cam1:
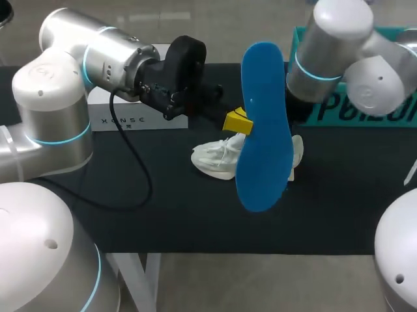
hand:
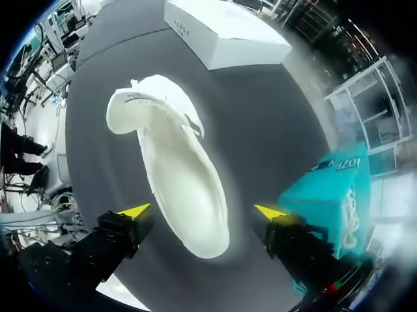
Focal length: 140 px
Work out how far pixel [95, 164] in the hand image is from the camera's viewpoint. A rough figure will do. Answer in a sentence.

The distance from the camera to pixel [95, 164] in the hand image comes out to 21cm.

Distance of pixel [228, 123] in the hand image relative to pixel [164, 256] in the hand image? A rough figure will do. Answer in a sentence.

The distance from pixel [164, 256] in the hand image to pixel [228, 123] in the hand image is 29cm.

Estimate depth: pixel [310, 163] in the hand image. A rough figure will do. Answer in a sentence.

In camera coordinates, pixel [310, 163] in the hand image has a depth of 29cm.

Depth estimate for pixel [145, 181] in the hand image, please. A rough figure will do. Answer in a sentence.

The camera depth at pixel [145, 181] in the hand image is 22cm.

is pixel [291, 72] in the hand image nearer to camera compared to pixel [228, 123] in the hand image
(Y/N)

N

